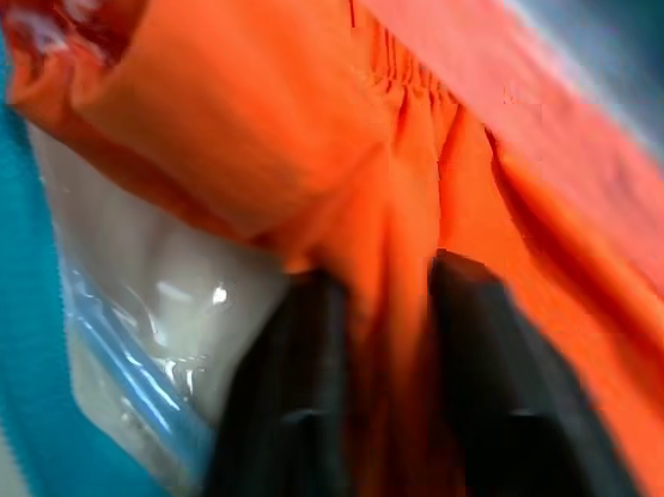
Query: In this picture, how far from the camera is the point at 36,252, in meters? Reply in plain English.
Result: From where the picture was taken, the point at 36,252 is about 0.09m away.
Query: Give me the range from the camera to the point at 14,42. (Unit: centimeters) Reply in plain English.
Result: Along the camera's viewing axis, the point at 14,42 is 8cm out.
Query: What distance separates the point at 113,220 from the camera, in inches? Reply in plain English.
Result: The camera is separated from the point at 113,220 by 4in.
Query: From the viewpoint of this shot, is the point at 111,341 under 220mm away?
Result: yes
